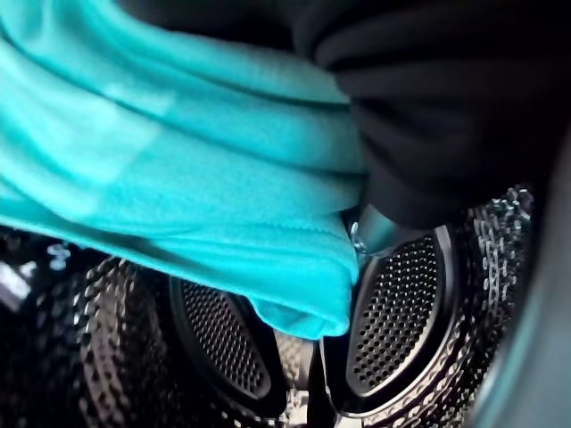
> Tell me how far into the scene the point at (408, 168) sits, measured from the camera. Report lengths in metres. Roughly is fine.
0.08 metres
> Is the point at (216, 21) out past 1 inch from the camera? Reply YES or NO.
YES
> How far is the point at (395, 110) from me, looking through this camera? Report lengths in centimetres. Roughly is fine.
7 centimetres
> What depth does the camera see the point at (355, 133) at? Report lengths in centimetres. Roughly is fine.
9 centimetres
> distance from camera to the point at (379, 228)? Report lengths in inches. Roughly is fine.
4 inches
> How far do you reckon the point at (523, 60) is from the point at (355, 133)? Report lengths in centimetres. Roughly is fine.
4 centimetres
